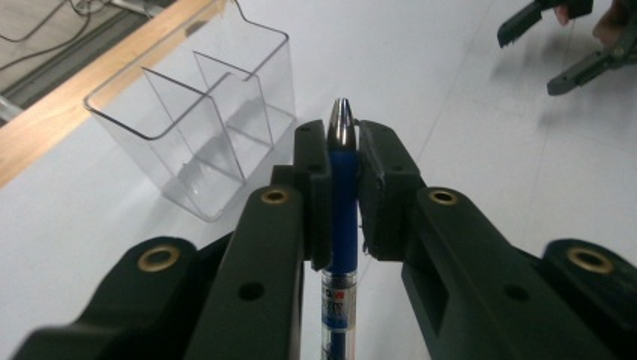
What depth does the camera see the blue ballpoint pen at pixel (341, 218) at in mm? I'd estimate 107 mm.
What is the distance between the camera and the surface at (83, 81) in mm? 377 mm or so.
Find the depth of the surface at (376, 296). Give it in mm. About 218 mm from the camera.
Find the depth of the surface at (107, 179). Give it in mm. Close to 277 mm.
Measure how far the blue ballpoint pen at pixel (341, 218) and the surface at (83, 81) are from each other. Give it in mm. Straight line: 411 mm.
